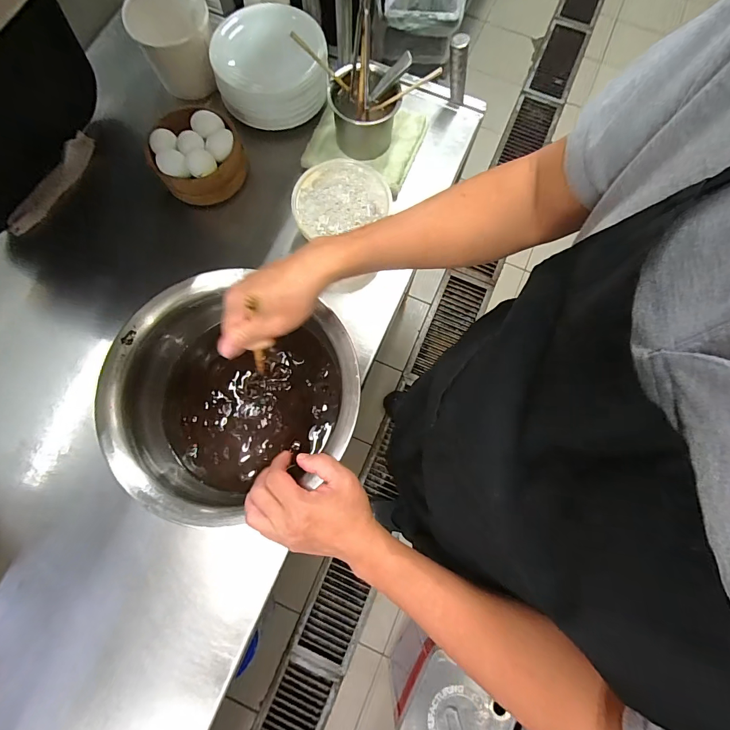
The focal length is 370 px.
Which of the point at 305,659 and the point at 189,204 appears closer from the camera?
the point at 189,204

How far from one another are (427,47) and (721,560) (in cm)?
159.4

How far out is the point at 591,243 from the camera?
0.244 metres

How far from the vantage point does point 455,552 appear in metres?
0.405

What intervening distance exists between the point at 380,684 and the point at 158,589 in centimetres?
107.7

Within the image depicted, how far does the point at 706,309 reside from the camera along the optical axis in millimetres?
165

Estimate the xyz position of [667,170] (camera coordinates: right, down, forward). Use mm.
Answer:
(174, -113, 212)

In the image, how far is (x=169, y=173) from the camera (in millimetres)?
576

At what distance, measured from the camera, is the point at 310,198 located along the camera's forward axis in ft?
1.813

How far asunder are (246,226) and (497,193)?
0.465 metres

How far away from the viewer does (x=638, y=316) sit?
0.636 ft

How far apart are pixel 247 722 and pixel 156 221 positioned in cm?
149.7

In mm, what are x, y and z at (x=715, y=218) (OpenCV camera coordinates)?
(163, -68, 171)

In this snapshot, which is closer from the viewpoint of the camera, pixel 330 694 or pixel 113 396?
pixel 113 396

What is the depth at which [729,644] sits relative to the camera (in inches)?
5.50

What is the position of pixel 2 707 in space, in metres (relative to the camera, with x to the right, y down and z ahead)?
(-0.490, 0.462, 0.510)

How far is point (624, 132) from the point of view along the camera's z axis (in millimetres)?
256

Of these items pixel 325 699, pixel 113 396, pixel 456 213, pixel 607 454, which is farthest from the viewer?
pixel 325 699

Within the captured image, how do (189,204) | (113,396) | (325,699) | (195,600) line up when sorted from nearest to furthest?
(113,396) < (195,600) < (189,204) < (325,699)

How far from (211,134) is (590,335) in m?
0.644

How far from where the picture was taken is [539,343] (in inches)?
10.90

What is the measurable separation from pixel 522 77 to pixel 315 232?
1.944m

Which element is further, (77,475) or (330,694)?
(330,694)
